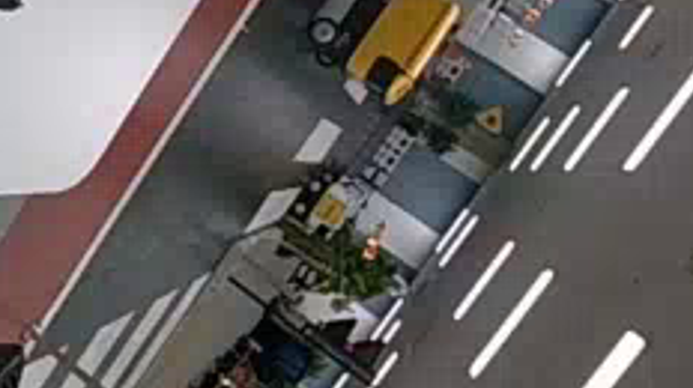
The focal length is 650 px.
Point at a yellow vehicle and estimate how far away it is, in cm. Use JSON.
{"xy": [413, 28], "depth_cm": 404.5}
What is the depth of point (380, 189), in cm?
1540.4
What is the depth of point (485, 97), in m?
13.650
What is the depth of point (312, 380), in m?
13.363
